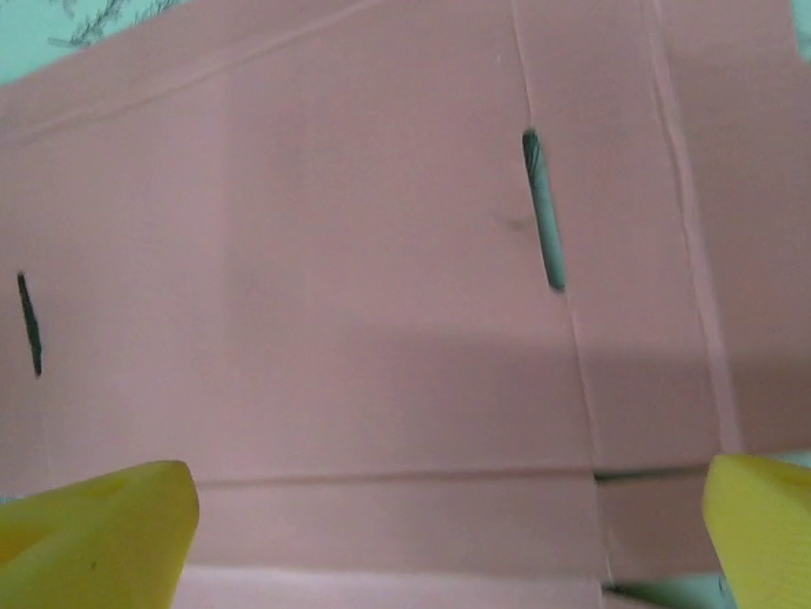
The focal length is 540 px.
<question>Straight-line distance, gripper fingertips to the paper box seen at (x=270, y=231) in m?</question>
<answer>0.103 meters away.</answer>
